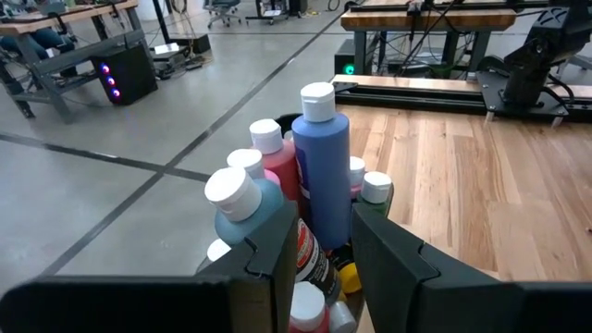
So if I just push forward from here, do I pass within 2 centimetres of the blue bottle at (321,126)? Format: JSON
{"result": true}
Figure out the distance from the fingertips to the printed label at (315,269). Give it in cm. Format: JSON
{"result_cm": 12.8}
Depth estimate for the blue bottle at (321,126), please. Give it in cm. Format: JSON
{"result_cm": 24.6}
